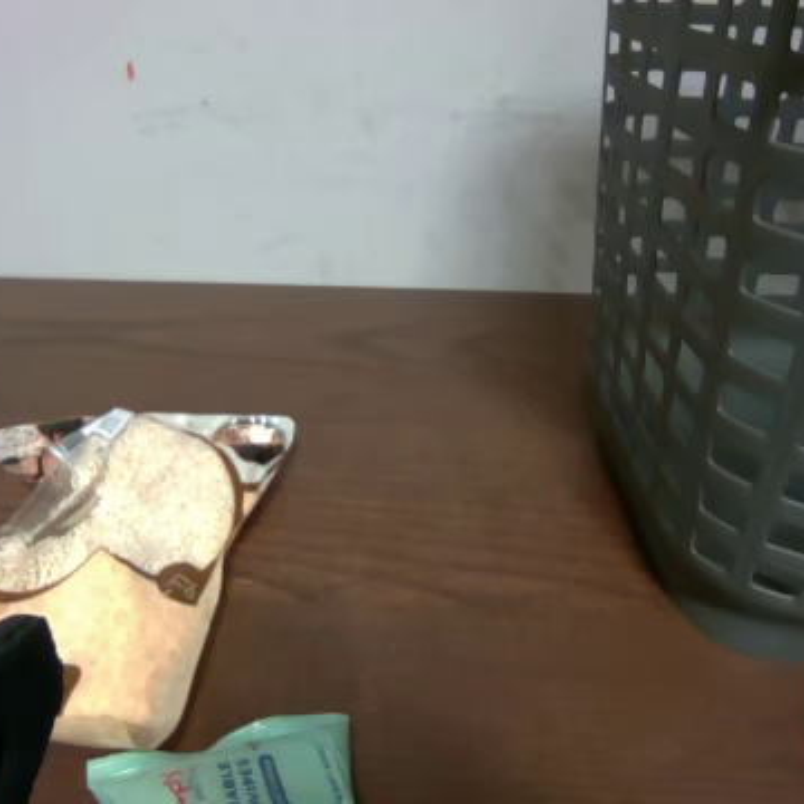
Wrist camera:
> When the cream snack pouch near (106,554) is dragged toward the photo's centre, which side of it leads, left or right?
right
> Which sits closer to the frame's right border: the cream snack pouch or the teal wipes packet near (278,762)?
the teal wipes packet
